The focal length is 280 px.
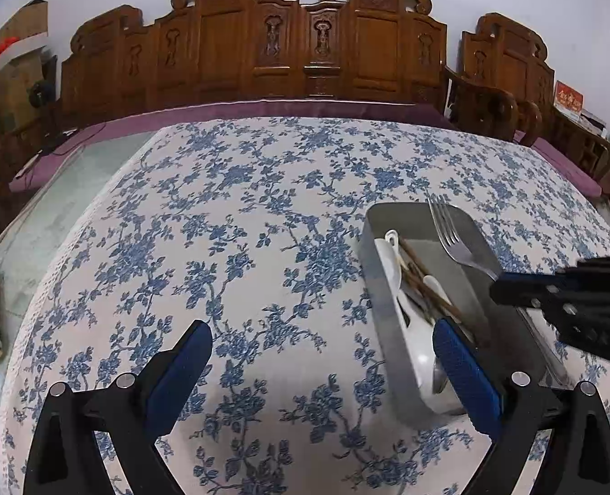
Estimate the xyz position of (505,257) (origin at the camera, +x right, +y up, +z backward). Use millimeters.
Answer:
(258, -13, -292)

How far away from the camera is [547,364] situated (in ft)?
0.456

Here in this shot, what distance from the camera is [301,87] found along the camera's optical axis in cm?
108.3

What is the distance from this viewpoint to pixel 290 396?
0.189 meters

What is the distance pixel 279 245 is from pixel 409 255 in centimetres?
14.2

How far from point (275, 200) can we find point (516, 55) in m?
1.609

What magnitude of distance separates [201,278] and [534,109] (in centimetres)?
106.1

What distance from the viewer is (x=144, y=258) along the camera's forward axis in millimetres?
285

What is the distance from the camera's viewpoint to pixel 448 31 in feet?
3.038

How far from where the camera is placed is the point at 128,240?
30.4cm

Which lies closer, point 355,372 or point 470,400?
point 470,400

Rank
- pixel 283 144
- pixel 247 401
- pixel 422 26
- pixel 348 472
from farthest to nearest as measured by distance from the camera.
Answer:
pixel 422 26 > pixel 283 144 > pixel 247 401 > pixel 348 472

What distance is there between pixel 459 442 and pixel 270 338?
181mm

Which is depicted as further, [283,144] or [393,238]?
[283,144]

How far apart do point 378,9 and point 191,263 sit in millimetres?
1318

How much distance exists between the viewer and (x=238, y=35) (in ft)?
3.117

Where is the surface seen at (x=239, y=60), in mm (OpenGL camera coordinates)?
(-303, 825, -1015)

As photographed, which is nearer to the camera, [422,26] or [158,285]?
[158,285]

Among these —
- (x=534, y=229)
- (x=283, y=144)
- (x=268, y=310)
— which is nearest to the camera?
(x=268, y=310)

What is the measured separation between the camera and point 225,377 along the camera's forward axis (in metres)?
0.198

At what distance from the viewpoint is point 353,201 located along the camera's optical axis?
1.188ft

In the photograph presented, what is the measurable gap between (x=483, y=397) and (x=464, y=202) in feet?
1.249

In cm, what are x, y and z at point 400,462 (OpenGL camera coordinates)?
(6.6, -15.6, -14.8)
